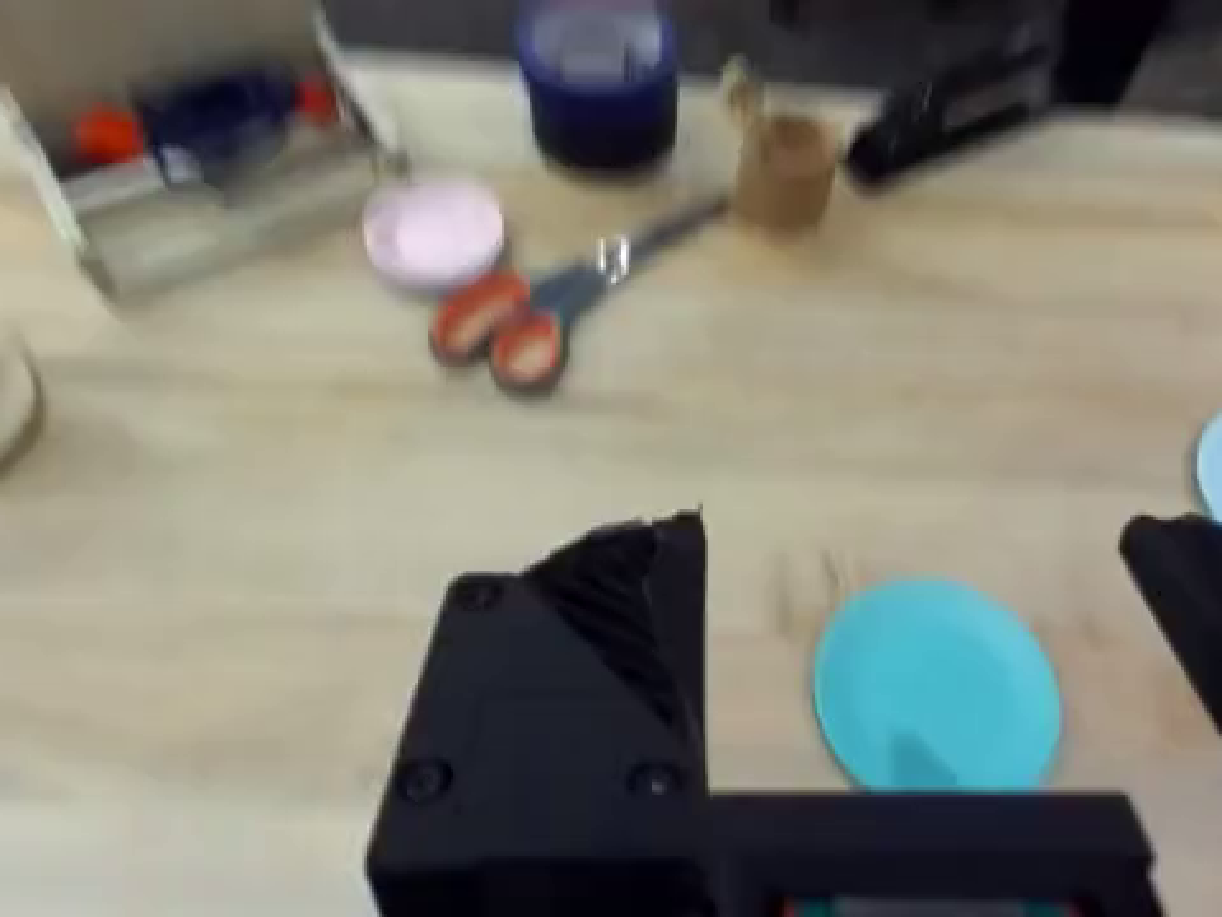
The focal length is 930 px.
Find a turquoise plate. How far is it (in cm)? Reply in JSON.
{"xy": [940, 686], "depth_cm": 43.2}
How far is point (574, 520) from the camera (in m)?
0.464
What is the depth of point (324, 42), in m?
0.581
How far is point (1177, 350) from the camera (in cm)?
55.5
